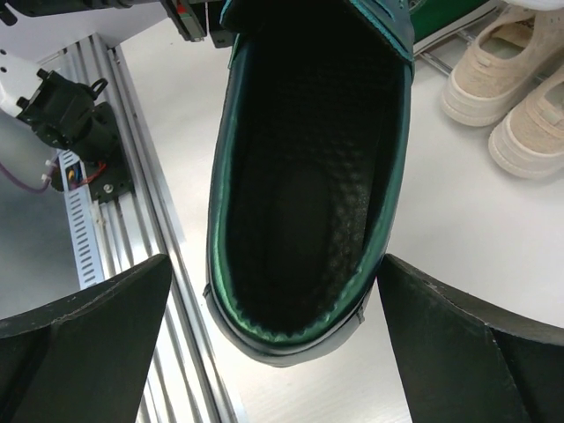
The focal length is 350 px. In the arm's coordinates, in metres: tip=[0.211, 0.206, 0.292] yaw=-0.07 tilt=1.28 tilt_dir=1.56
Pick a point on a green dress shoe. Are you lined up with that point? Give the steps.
Green dress shoe: pixel (312, 141)
Where the gripper would land if lowered vertically: (276, 265)
Gap right in the picture ≈ 0.018 m
Gap up in the picture ≈ 0.064 m
Picture right, in the arm's axes = (cos(yaw), sin(yaw)) = (cos(-0.07), sin(-0.07)) = (0.998, -0.070)
Picture up, in the arm's axes = (-sin(yaw), cos(yaw)) = (0.070, 0.998)
Move = gap right * picture right + gap up * picture up = 0.018 * (0.998, -0.070) + 0.064 * (0.070, 0.998) = (0.022, 0.063) m
Target = tip + move = (0.211, 0.206) + (0.022, 0.063) = (0.233, 0.269) m
Length of the move = sqrt(0.022^2 + 0.063^2) = 0.067 m
Lined up (within 0.02 m)? 0.067 >= 0.02, so no
